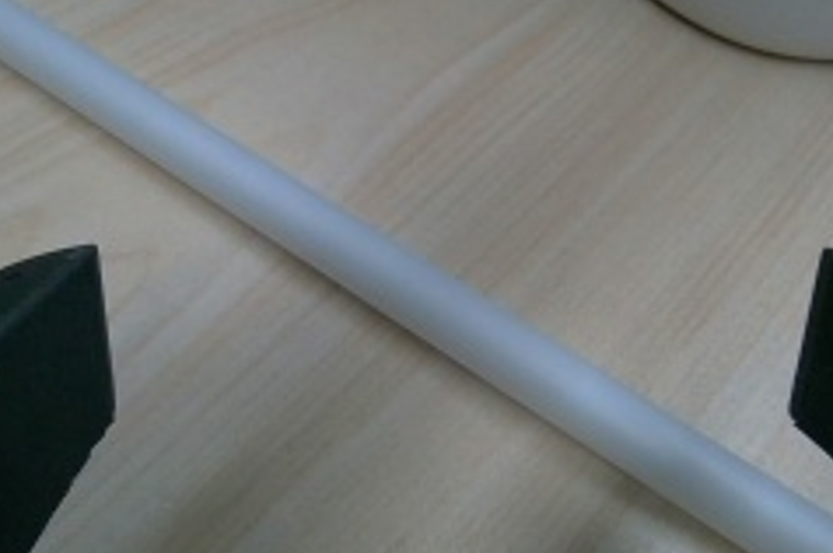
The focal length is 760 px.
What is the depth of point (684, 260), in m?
0.148
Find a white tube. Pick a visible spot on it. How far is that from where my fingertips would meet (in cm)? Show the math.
Where the fingertips would meet: pixel (450, 278), depth: about 11.4 cm
White tube: pixel (810, 547), depth: about 11.3 cm
Forward = object depth - fingertip depth = 11.3 - 11.4 = -0.1 cm
Right of the fingertips: about 5.4 cm
Down from the fingertips: about 4.1 cm
Distance = sqrt(forward^2 + right^2 + down^2) = sqrt((-0.1)^2 + 5.4^2 + 4.1^2) = 6.8 cm
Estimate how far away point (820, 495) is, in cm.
12.5
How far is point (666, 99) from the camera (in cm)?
17.1
